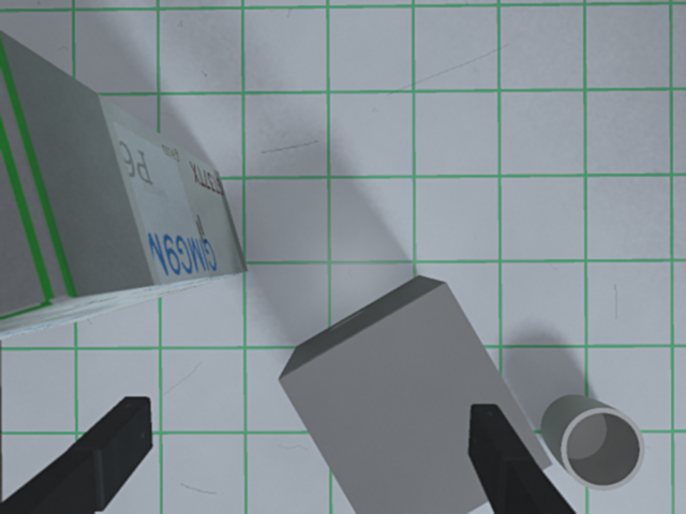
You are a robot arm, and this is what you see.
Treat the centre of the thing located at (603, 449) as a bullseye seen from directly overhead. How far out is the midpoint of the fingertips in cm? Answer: 11.2
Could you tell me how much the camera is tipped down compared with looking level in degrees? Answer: 89
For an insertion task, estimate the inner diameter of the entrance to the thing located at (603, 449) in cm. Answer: 2.8
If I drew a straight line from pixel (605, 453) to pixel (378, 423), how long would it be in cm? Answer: 11.2
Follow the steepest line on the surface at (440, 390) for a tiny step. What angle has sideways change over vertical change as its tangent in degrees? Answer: 90
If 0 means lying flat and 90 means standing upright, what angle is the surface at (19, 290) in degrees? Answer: 0
